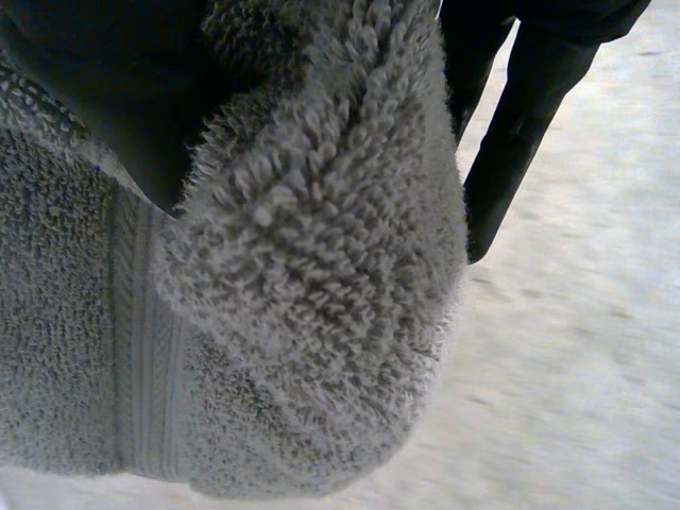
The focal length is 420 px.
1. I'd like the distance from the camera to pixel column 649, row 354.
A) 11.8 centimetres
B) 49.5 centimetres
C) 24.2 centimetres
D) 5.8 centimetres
B
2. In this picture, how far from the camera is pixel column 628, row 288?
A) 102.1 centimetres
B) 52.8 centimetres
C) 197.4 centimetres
B
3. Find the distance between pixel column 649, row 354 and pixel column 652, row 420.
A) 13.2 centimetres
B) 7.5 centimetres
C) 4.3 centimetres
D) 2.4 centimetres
B
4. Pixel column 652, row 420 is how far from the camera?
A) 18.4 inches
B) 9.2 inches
A
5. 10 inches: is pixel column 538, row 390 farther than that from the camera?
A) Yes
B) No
A
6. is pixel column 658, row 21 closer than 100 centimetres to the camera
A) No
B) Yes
B
